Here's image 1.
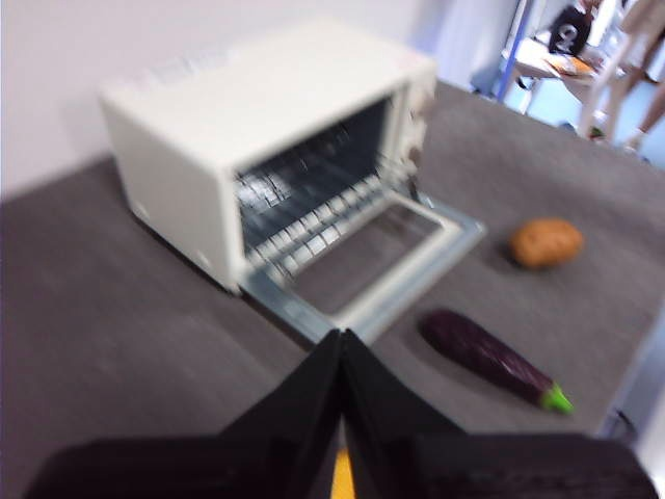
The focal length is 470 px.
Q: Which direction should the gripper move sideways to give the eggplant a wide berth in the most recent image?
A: Left.
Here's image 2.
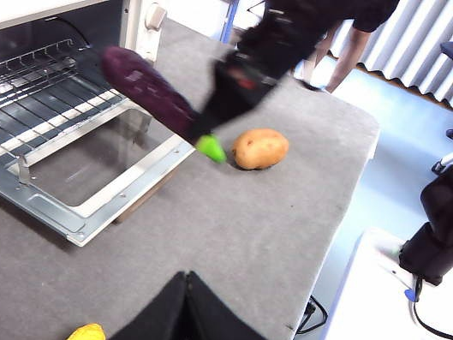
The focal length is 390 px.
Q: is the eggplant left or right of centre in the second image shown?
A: Left.
